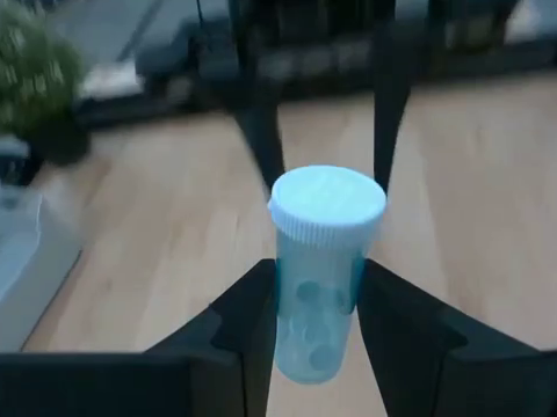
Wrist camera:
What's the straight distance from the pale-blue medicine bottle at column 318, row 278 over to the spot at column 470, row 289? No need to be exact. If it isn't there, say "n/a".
Around 273 millimetres
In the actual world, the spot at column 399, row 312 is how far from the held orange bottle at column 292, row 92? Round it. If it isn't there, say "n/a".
n/a
